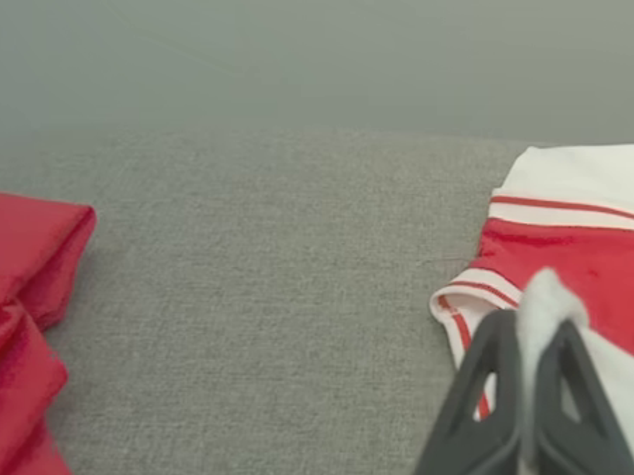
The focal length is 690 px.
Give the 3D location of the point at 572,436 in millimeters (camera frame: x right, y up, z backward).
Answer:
(29, -23, -74)

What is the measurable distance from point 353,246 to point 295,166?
0.278ft

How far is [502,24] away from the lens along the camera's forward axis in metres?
0.695

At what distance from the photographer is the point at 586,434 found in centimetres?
7.4

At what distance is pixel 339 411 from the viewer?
0.230m

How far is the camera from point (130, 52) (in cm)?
78.0

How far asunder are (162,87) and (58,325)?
552 mm

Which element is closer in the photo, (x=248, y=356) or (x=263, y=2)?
(x=248, y=356)

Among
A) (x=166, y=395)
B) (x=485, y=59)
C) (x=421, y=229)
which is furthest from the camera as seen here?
(x=485, y=59)

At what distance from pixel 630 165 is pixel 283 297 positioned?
181 mm

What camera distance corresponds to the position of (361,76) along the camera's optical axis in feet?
2.467

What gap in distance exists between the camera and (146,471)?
21.9 cm

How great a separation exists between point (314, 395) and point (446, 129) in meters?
0.574

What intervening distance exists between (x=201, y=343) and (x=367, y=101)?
544 mm

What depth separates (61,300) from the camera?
0.892 feet

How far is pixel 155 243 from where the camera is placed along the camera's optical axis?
319mm

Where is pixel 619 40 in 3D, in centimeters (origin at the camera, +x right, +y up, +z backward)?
(30.6, 20.8, -68.0)

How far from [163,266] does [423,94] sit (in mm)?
506

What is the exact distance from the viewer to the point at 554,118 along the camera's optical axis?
737 mm

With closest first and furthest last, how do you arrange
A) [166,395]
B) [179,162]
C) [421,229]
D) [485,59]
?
[166,395] < [421,229] < [179,162] < [485,59]

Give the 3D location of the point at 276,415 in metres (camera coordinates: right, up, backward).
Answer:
(-0.013, -0.058, -0.231)
